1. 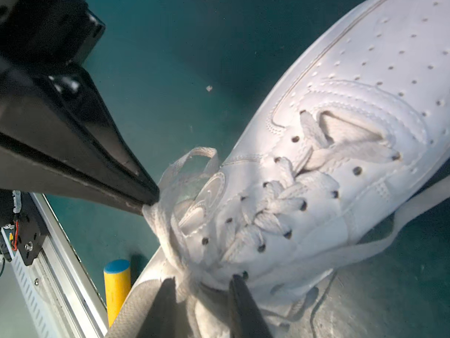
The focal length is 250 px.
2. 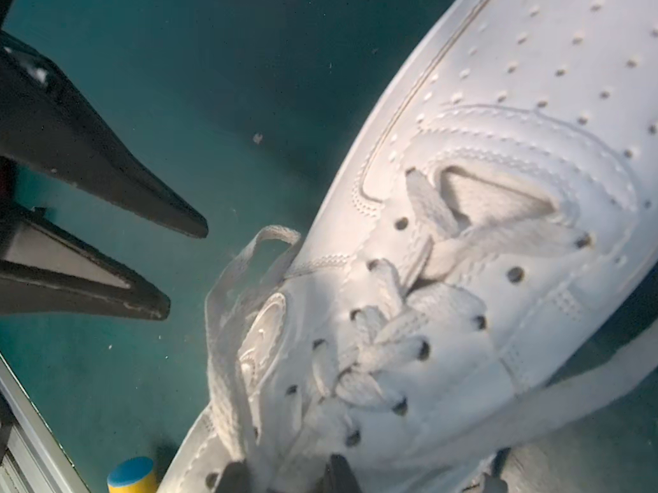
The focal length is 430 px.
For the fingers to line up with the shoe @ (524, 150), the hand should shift 5.7 centimeters to the right.
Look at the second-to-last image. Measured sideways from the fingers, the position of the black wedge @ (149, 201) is 2.3 centimeters to the left.
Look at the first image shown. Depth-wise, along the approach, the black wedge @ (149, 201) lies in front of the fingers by 4.1 centimeters.
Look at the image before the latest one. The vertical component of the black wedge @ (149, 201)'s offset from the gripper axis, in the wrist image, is 0.7 centimeters up.
